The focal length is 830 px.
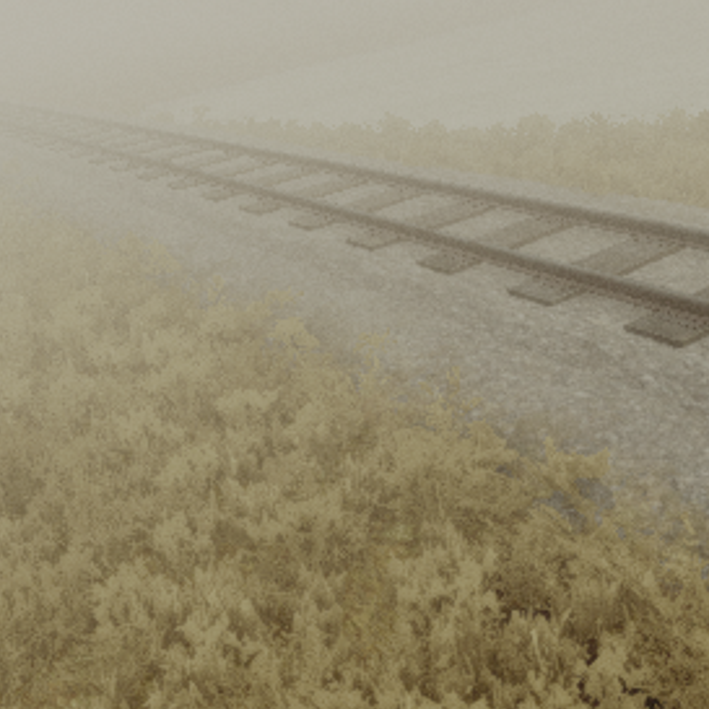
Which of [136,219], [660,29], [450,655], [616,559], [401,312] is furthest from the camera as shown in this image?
[660,29]

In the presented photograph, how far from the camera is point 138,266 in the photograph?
434 inches

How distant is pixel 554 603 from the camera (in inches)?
220

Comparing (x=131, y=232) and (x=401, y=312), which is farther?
(x=131, y=232)

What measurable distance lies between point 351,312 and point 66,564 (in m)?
4.15

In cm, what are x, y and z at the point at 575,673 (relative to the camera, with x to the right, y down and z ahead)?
(110, 162, 527)

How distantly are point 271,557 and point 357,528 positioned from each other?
61 centimetres

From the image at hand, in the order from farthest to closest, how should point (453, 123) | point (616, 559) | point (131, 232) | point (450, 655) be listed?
point (453, 123) → point (131, 232) → point (616, 559) → point (450, 655)

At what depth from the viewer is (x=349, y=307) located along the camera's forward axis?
8.93 m

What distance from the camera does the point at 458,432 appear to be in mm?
6564

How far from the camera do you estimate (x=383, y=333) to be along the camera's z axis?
8362 millimetres

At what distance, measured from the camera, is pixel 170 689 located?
5.11m

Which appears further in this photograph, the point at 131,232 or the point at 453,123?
the point at 453,123

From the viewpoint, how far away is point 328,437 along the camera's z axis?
723 cm

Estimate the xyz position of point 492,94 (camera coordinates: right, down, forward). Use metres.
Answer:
(4.03, -7.72, 24.80)

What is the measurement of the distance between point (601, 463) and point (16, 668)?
3.94m

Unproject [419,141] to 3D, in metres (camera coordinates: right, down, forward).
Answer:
(1.12, -3.73, 14.56)

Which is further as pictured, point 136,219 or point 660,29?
point 660,29

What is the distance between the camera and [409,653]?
5.20m

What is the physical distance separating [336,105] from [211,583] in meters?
21.9

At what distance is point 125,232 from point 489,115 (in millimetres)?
12243
